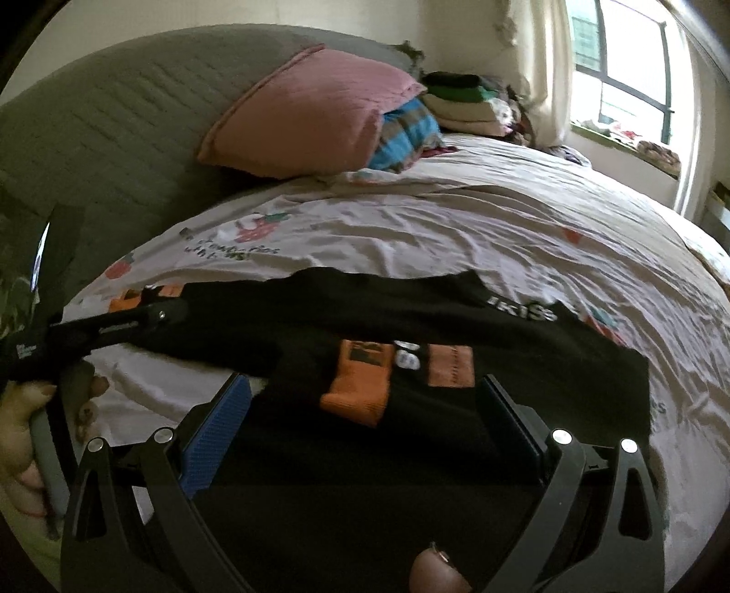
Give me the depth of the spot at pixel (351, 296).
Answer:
322 millimetres
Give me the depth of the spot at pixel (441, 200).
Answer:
528 millimetres
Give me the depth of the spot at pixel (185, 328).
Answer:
296 millimetres
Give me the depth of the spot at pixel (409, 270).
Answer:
376 millimetres
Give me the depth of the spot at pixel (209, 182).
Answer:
625 millimetres
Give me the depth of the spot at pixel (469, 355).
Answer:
255 millimetres
